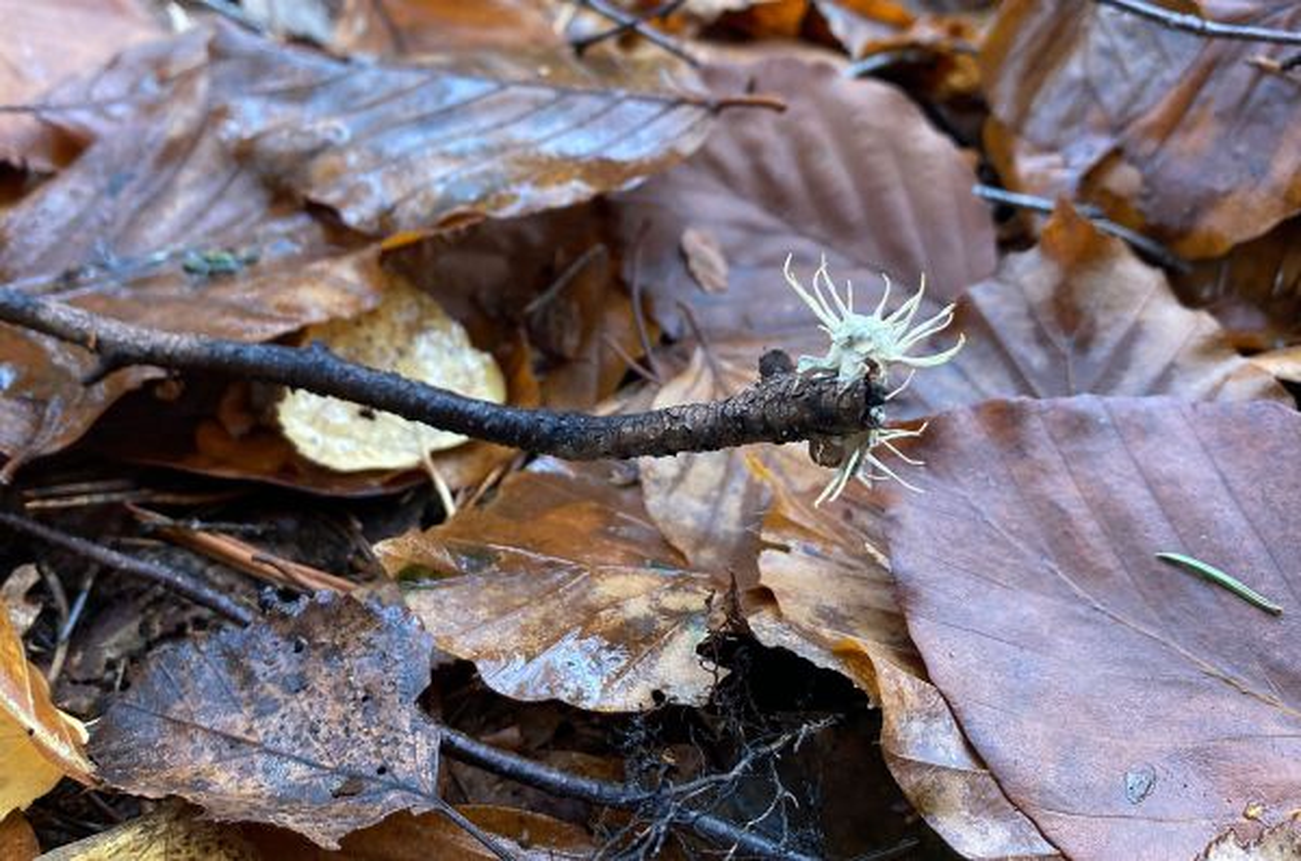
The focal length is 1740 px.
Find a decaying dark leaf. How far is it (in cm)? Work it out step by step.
Position in the image: (1083, 330)
Edge pixels: (957, 326), (1286, 395)
Size in pixels = √((1286 − 957)² + (395 − 326)²) = 336 px
Real size ≈ 4.4 cm
Depth = focal length × real size / size in pixels = 1740 × 4.4 / 336 = 22.8 cm
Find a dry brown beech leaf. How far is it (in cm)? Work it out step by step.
Position in the image: (460, 129)
Edge pixels: (226, 133), (707, 124)
Size in pixels = √((707 − 226)² + (133 − 124)²) = 481 px
Real size ≈ 7.1 cm
Depth = focal length × real size / size in pixels = 1740 × 7.1 / 481 = 25.7 cm
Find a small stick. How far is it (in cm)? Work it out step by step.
Position in the image: (1091, 217)
Edge pixels: (976, 183), (1191, 267)
Size in pixels = √((1191 − 976)² + (267 − 183)²) = 231 px
Real size ≈ 3.3 cm
Depth = focal length × real size / size in pixels = 1740 × 3.3 / 231 = 24.9 cm
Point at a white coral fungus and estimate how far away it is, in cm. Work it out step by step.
Position in the image: (868, 356)
Edge pixels: (825, 256), (877, 478)
Size in pixels = √((877 − 825)² + (478 − 256)²) = 228 px
Real size ≈ 2.2 cm
Depth = focal length × real size / size in pixels = 1740 × 2.2 / 228 = 16.8 cm
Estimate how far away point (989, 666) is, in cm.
18.4
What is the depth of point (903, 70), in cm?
30.1
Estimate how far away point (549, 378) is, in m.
0.252
